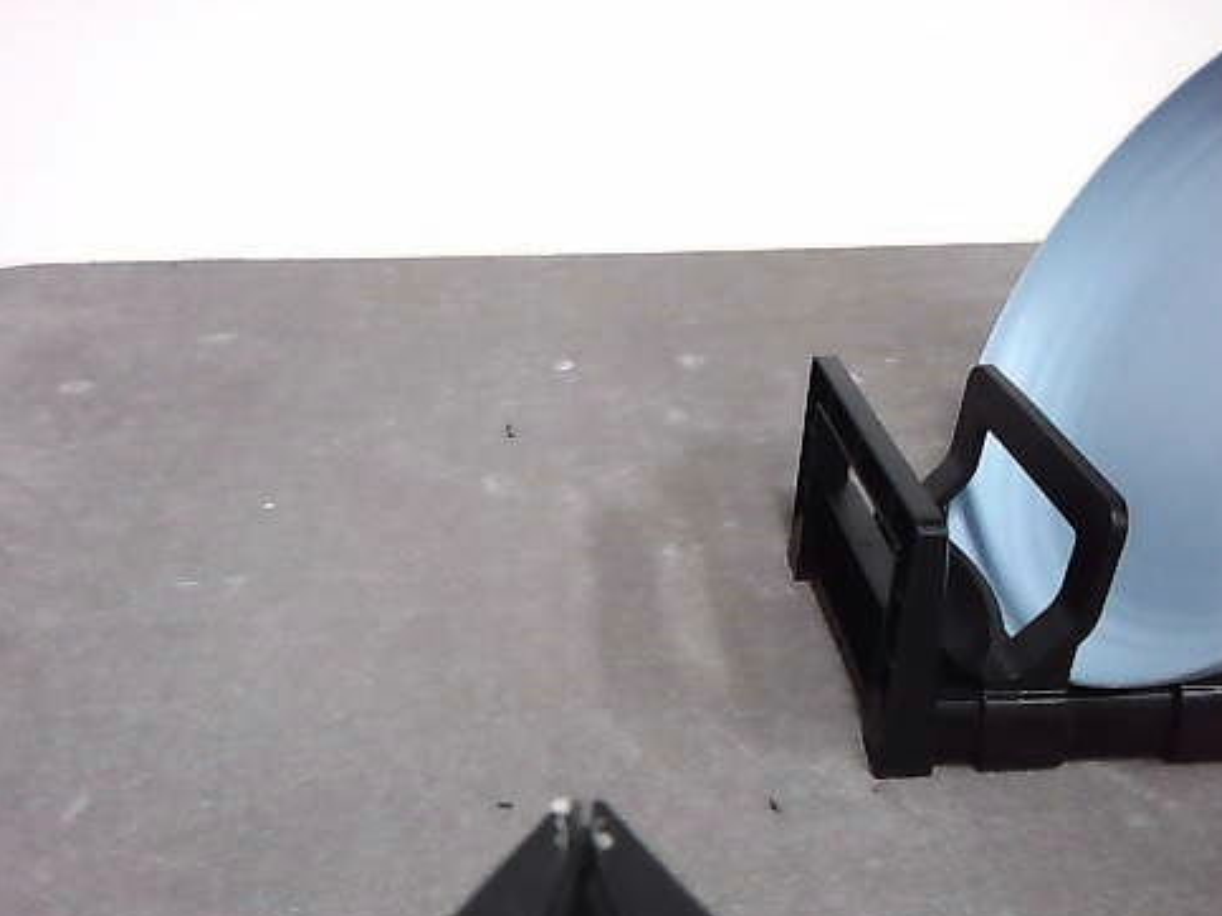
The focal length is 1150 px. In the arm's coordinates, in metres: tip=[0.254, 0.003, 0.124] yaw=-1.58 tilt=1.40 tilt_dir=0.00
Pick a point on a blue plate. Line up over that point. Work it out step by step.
Blue plate: pixel (1195, 431)
Going straight down, the gripper lands: below the image
Offset right in the image ~ 0.184 m
Offset up in the image ~ 0.226 m
Image right, in the arm's axes = (cos(yaw), sin(yaw)) = (cos(-1.58), sin(-1.58)) = (-0.009, -1.000)
Image up, in the arm's axes = (-sin(yaw), cos(yaw)) = (1.000, -0.009)
Move = offset right * image right + offset up * image up = 0.184 * (-0.009, -1.000) + 0.226 * (1.000, -0.009) = (0.224, -0.186) m
New position = tip + move = (0.254, 0.003) + (0.224, -0.186) = (0.478, -0.183) m
Length of the move = sqrt(0.224**2 + (-0.186)**2) = 0.291 m
Already lined up (within 0.02 m)? 0.291 >= 0.02, so no
